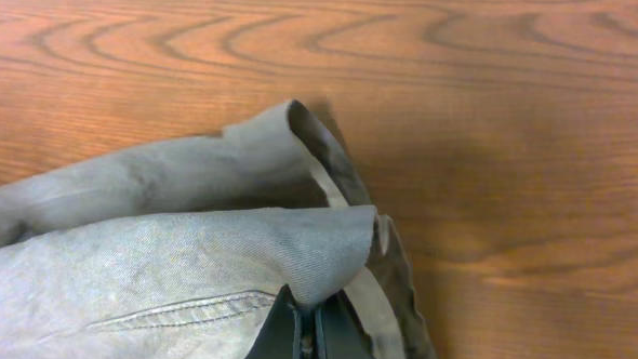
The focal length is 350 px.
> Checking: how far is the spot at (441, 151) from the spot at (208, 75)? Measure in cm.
about 27.4cm
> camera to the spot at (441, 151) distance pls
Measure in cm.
about 33.9cm
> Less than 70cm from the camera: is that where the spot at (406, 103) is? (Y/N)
Y
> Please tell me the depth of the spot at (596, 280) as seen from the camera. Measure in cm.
about 28.6cm
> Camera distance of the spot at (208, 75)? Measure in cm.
about 40.8cm
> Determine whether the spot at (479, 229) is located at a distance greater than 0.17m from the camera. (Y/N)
Y
